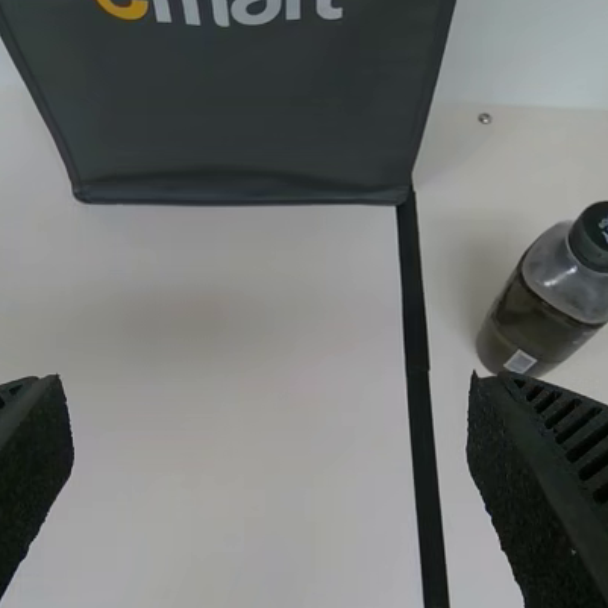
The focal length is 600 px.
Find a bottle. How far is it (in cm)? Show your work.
Pixel: (575, 276)
Opposite edges: (526, 253), (600, 327)
Size in pixels = √((600 − 526)² + (327 − 253)²) = 105 px
Actual size ≈ 6.5 cm
Distance = focal length × actual size / size in pixels = 600 × 6.5 / 105 = 37.1 cm
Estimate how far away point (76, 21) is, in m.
0.365
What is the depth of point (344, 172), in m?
0.504
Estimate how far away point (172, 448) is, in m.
0.435
